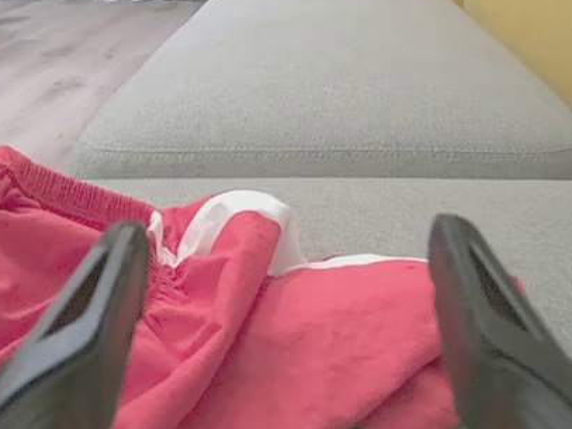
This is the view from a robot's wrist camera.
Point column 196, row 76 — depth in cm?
80.6 cm
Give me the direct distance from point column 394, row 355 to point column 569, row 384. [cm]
18.6 cm
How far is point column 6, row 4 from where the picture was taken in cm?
358.3 cm
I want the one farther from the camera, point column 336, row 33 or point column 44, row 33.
point column 44, row 33
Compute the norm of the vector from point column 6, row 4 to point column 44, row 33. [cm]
89.3 cm
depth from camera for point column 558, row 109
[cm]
74.6 cm
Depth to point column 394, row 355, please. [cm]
25.8 cm
